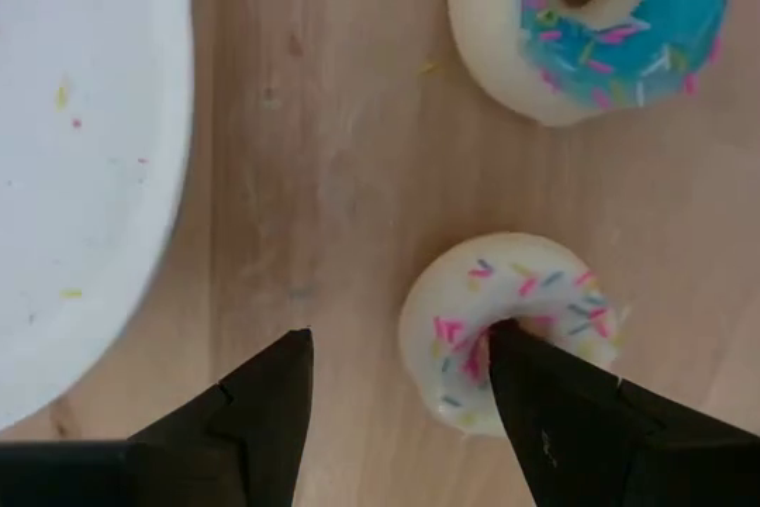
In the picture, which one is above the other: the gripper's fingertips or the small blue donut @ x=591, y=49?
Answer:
the small blue donut @ x=591, y=49
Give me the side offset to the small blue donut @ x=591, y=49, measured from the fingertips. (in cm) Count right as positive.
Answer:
3.2
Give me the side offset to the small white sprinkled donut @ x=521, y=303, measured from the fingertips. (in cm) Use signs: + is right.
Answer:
2.5
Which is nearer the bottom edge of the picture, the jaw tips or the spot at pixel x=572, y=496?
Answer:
the spot at pixel x=572, y=496
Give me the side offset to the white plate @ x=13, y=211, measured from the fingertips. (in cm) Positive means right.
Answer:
-9.1
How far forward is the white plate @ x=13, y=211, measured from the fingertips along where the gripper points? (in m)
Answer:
0.008
